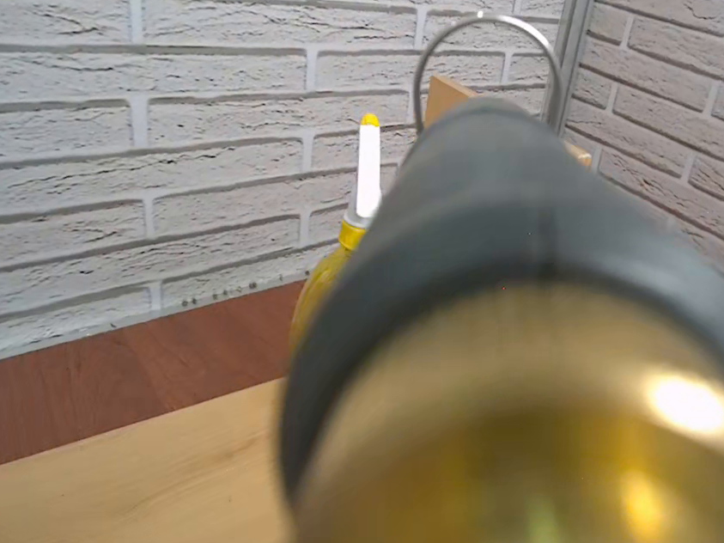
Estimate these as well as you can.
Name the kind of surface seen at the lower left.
Wood-look, light and reddish brown.
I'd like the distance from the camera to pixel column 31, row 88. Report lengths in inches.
Around 21.3 inches.
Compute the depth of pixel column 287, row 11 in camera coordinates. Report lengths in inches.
23.9 inches.
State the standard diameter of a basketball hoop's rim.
A standard basketball rim is 18 inches, or about 46 cm, across.
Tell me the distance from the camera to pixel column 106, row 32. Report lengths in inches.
Its depth is about 21.4 inches.
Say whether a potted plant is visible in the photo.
No, none is visible.
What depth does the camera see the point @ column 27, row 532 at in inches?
14.9 inches.
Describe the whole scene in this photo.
A large, blurry cylindrical object in dark grey and shiny gold fills the foreground on the right. Behind it are a yellow bottle with a white, yellow-tipped nozzle, a curved metal loop and a piece of light wood. The backdrop is pale brick-patterned walls meeting near a corner, above wood-look surfaces.
